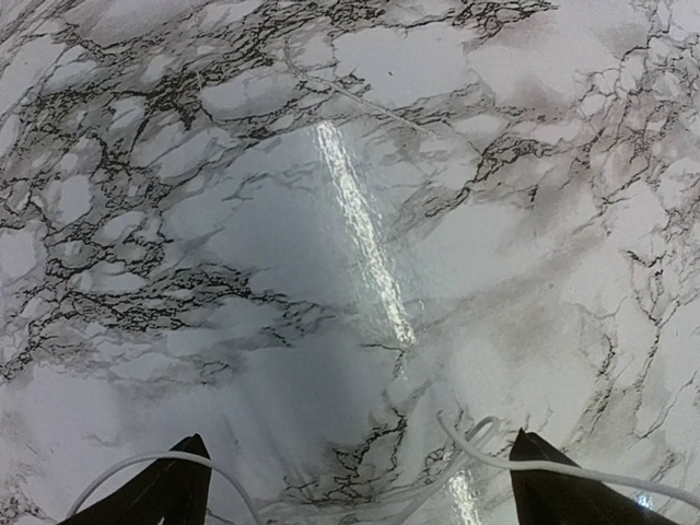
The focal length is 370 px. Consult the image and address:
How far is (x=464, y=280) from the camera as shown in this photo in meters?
0.136

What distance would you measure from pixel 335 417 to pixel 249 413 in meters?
0.033

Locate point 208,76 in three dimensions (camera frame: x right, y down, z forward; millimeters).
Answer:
(-62, -81, 132)

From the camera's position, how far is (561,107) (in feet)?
0.461

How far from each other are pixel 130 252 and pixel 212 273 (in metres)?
0.038

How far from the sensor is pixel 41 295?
12.6cm

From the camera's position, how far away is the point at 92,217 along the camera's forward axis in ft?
0.420

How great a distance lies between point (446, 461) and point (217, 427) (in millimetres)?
93

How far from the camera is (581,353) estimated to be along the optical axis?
13.9 cm

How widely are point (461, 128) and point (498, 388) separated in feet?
0.347

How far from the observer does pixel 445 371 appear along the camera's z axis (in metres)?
0.135

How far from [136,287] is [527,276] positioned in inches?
6.16

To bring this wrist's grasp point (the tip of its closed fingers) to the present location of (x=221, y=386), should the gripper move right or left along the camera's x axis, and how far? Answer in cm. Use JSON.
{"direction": "left", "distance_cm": 5.3}

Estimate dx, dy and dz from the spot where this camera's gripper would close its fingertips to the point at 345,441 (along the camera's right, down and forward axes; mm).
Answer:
(-6, 13, 39)

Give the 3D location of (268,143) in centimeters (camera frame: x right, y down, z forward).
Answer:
(-3.4, -4.8, 13.3)

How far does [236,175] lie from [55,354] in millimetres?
117

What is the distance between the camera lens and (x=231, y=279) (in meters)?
0.131

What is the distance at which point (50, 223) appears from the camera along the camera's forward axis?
126 millimetres

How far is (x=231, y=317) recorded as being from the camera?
0.131 m

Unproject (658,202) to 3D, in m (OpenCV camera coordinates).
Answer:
(0.154, -0.034, 0.143)

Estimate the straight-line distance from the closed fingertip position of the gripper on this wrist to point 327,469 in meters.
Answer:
0.048

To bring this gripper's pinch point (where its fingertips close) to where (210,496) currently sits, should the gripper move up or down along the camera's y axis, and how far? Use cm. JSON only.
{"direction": "down", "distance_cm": 4.3}
